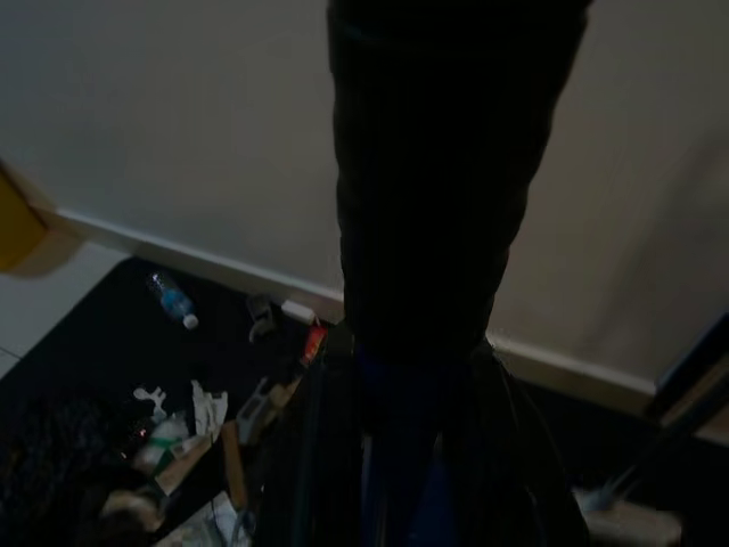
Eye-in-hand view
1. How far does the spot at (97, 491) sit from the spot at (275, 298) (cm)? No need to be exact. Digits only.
49
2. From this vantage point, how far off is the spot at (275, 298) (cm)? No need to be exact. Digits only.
107
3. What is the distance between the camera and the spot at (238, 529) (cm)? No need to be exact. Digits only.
75
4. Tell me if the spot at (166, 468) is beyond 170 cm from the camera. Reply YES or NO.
NO
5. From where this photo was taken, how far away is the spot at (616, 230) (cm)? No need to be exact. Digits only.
58
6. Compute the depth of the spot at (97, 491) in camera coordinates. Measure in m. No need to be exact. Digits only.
0.74
